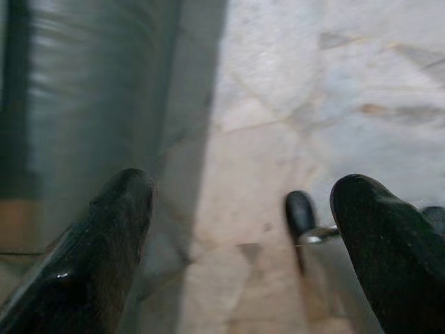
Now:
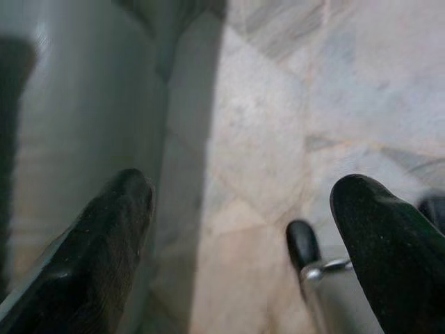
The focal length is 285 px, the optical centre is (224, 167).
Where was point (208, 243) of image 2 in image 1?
[217, 140]
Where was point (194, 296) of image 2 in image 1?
[200, 193]
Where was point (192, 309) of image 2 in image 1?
[197, 207]
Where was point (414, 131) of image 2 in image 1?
[429, 27]
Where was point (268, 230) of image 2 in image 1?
[277, 126]
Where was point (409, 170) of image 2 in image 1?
[421, 67]
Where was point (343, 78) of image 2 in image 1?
out of view
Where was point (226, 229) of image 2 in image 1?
[235, 126]
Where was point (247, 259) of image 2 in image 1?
[255, 154]
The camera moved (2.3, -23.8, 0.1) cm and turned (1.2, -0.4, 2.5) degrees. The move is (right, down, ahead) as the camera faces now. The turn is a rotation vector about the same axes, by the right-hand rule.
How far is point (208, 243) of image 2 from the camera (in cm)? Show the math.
In image 1: (217, 140)
Lens distortion: small
Without the rotation = (217, 140) rotated by (-1.2, 0.4, -2.5) degrees = (218, 146)
Shift in y = 146 - 243 = -97 px
Pixels from centre = 146 - 167 = -21 px
Depth = (focal length * move down - pixels from centre * move ahead) / shift = (285 * (-23.8) - (-21) * 0.1) / (-97) = (-6783 - (-2.1)) / (-97) = -6780.9 / (-97) = 69.9 cm
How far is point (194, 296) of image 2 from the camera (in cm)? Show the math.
In image 1: (200, 193)
Lens distortion: small
Without the rotation = (200, 193) rotated by (-1.2, 0.4, -2.5) degrees = (203, 200)
Shift in y = 200 - 296 = -96 px
Pixels from centre = 200 - 167 = 33 px
Depth = (focal length * move down - pixels from centre * move ahead) / shift = (285 * (-23.8) - 33 * 0.1) / (-96) = (-6783 - 3.3) / (-96) = -6786.3 / (-96) = 70.7 cm
